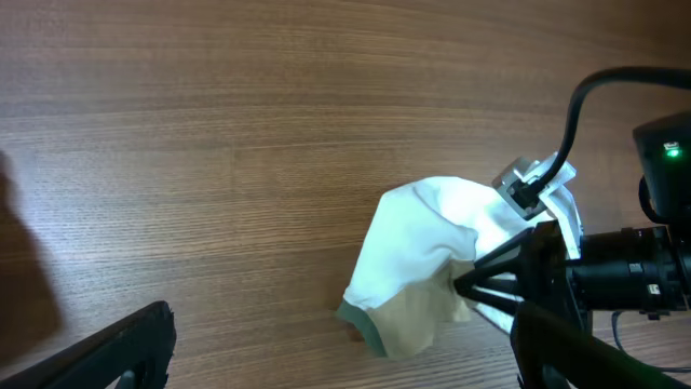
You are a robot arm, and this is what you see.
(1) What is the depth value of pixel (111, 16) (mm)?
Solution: About 342 millimeters from the camera.
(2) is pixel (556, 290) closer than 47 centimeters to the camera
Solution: yep
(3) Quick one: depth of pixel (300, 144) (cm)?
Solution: 36.2 centimeters.
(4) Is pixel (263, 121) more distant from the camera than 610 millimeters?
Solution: nope
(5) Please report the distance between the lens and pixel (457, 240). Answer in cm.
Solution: 34.4 centimeters or so.
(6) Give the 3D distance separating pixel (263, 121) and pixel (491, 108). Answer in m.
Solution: I'd say 0.280 meters.
